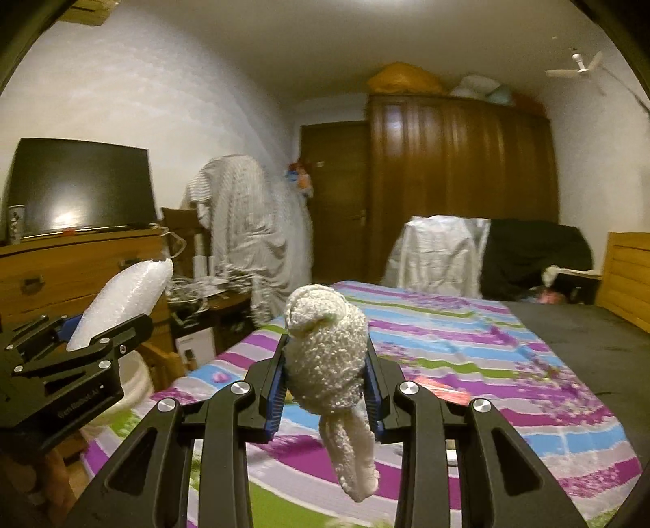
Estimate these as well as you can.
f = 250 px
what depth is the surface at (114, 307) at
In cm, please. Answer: 12.3 cm.
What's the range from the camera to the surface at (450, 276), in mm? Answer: 1493 mm.
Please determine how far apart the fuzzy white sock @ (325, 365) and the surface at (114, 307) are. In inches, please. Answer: Looks like 5.8 in.
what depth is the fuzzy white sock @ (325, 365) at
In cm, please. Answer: Maybe 8.8 cm.
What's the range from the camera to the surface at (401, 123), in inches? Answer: Depth: 74.2 in.
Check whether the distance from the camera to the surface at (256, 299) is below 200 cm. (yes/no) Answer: Yes
